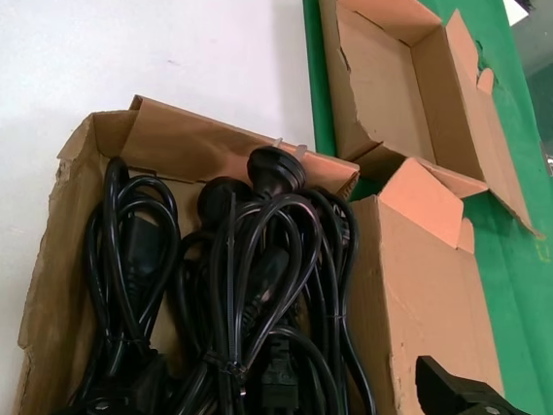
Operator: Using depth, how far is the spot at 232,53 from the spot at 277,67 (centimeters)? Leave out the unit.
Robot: 4.9
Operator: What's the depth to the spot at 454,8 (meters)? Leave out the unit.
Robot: 0.700
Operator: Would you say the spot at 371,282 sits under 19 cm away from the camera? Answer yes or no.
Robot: No
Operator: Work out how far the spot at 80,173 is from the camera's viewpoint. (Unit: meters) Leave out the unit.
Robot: 0.204
